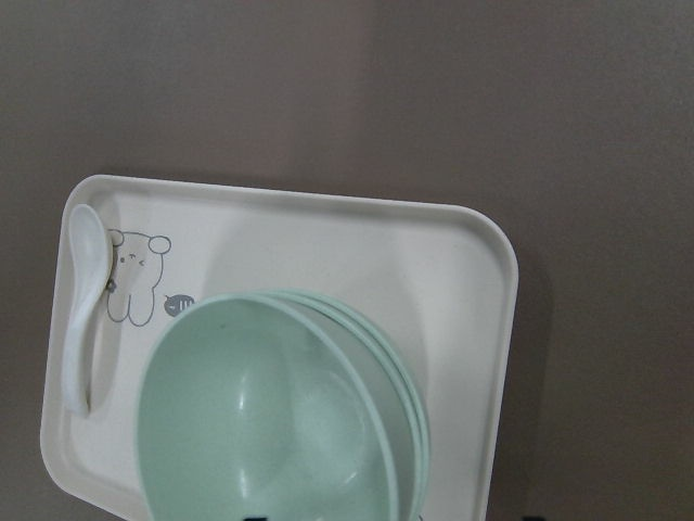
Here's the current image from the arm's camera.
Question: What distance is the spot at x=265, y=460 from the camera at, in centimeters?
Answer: I'd say 26.4 centimeters.

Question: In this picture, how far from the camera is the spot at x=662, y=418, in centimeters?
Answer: Around 22.0 centimeters.

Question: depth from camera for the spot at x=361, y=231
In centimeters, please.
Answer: 27.4 centimeters or so.

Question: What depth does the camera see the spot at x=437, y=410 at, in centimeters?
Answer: Looks like 25.6 centimeters.

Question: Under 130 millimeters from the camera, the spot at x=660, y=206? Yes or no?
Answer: No

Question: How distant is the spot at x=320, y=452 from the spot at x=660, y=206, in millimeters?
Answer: Looks like 200 millimeters.

